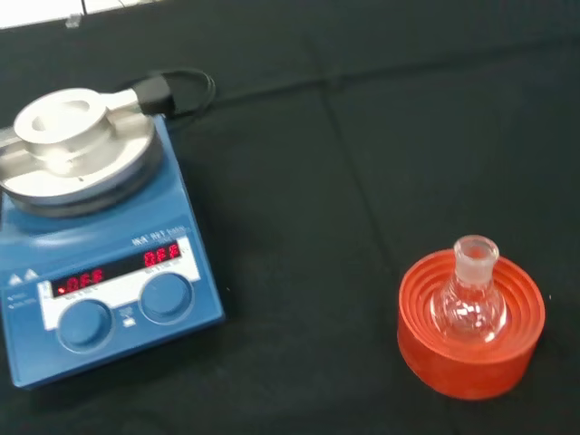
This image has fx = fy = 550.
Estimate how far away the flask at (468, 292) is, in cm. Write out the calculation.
True span ≈ 7.4 cm
Edges: (468, 236), (468, 342)
Span in pixels = 342 - 236 = 106 px
Depth = focal length * true span / span in pixels = 550 * 7.4 / 106 = 38.4 cm
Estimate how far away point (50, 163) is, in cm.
46.6
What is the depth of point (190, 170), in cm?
58.9
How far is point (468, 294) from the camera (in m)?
0.367
